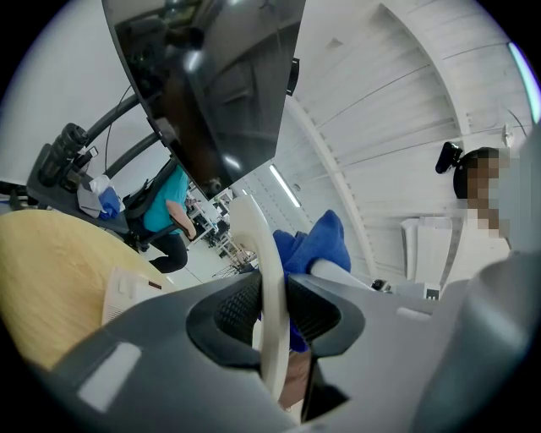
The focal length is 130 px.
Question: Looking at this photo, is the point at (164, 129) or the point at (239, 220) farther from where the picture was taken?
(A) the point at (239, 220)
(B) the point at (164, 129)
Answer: (B)

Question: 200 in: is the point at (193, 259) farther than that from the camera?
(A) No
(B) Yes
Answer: (A)

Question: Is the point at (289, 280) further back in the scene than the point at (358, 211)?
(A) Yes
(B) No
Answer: (B)

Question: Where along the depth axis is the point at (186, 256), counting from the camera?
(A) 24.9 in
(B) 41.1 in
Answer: (B)

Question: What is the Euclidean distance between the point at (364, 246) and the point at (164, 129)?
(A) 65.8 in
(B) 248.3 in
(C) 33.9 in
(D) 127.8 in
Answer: (D)

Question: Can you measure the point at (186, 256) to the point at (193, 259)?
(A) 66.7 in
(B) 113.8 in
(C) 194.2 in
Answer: (A)

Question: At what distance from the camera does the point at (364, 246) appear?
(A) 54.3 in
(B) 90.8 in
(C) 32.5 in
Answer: (B)

